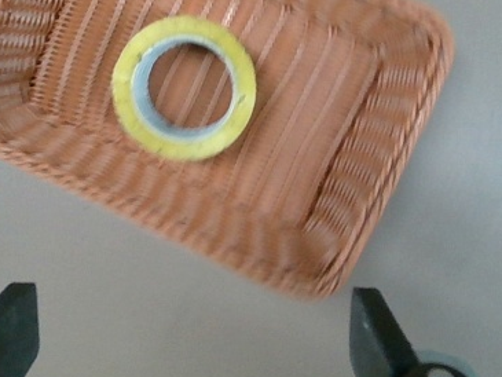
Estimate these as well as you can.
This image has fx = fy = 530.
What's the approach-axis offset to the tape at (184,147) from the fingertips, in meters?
The forward distance from the fingertips along the gripper's pointing direction to the tape at (184,147) is 0.260 meters.
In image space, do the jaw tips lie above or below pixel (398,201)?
The jaw tips appear below pixel (398,201) in the image.
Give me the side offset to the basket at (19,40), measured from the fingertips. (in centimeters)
Lining my fingers up with the basket at (19,40) takes a sideways move of 16.5 centimeters to the left.
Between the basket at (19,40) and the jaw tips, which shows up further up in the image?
The basket at (19,40) is further up in the image.
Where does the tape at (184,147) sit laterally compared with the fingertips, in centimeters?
The side offset from the fingertips to the tape at (184,147) works out to 2.5 centimeters to the left.
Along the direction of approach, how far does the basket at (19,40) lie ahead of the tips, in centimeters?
To be level with the basket at (19,40), the gripper must still advance 29.0 centimeters.
